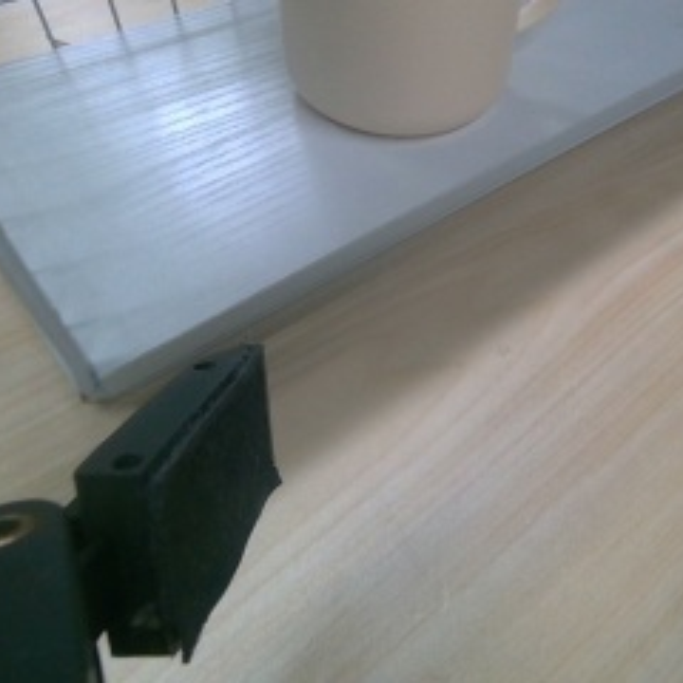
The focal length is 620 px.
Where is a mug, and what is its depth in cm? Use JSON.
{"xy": [399, 64], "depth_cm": 19.6}
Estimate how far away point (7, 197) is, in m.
0.189
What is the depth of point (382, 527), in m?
0.155
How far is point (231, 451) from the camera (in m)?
0.084
